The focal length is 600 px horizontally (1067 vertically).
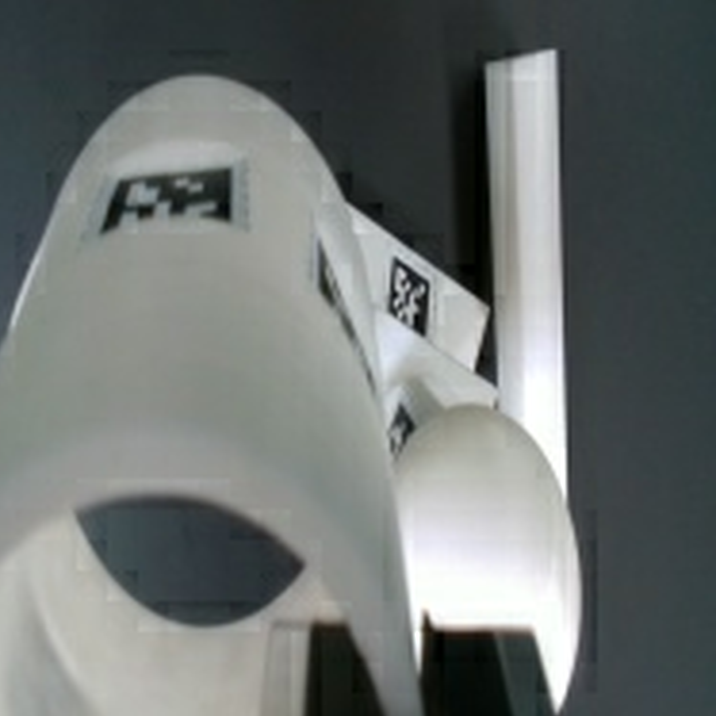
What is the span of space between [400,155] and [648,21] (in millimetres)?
134

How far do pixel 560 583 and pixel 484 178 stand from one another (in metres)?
0.152

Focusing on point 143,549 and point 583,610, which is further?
point 583,610

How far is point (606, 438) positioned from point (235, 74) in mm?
221

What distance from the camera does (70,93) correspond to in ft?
0.833

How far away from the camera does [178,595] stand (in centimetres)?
29.1

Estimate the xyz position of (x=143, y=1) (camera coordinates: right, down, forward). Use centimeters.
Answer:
(-9.0, -8.4, 25.5)

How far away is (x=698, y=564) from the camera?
35.4 cm

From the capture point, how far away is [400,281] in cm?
27.8

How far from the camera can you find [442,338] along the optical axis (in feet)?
0.953

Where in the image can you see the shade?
(193, 350)

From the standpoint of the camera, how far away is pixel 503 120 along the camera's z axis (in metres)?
0.275

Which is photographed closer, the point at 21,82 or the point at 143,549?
the point at 21,82

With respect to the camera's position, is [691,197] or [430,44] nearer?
[430,44]

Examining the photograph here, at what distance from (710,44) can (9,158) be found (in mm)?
336

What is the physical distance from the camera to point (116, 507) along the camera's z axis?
281mm

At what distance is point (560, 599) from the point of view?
6.71 inches

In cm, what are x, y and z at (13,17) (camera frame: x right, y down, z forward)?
(-14.0, -7.8, 24.6)
